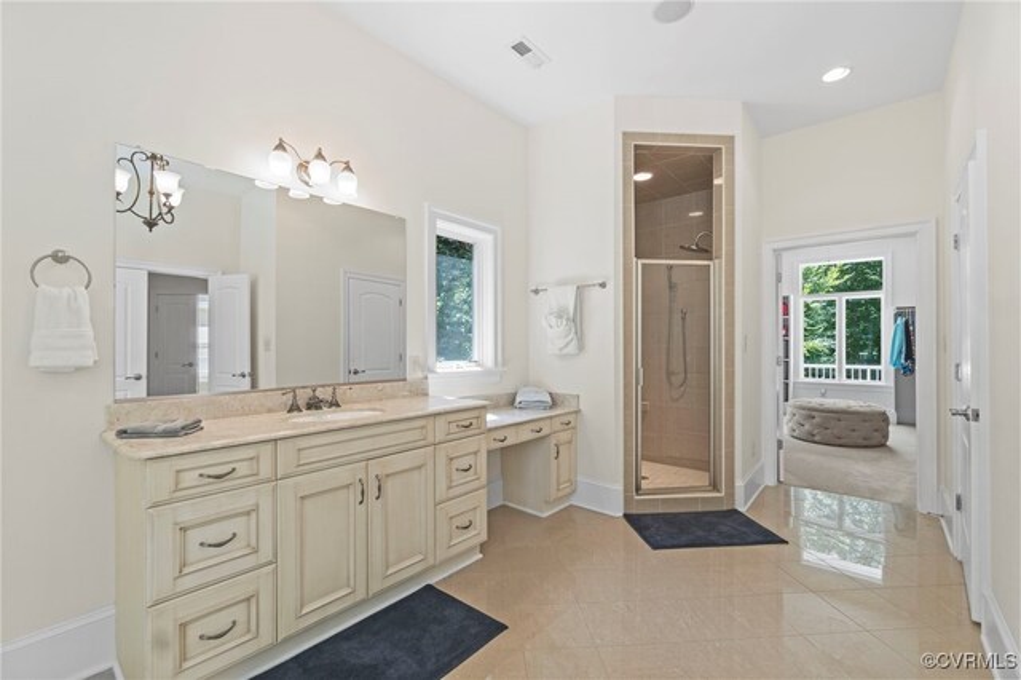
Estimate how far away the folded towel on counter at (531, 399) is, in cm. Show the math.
Edges: (514, 397), (553, 398)
Physical size ~ 30.1 cm
Size in the image = sqrt((553 - 514)**2 + (398 - 397)**2) = 39 px
Focal length ~ 440 px
Depth = focal length * physical size / size in the image = 440 * 30.1 / 39 = 339.6 cm
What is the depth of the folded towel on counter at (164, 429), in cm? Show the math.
Edges: (115, 434), (203, 426)
Physical size ~ 32.4 cm
Size in the image = sqrt((203 - 115)**2 + (434 - 426)**2) = 88 px
Depth = focal length * physical size / size in the image = 440 * 32.4 / 88 = 162.0 cm
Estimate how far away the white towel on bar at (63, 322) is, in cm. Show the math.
Edges: (64, 286), (64, 370)
Physical size ~ 30.6 cm
Size in the image = 370 - 286 = 84 px
Depth = focal length * physical size / size in the image = 440 * 30.6 / 84 = 160.3 cm
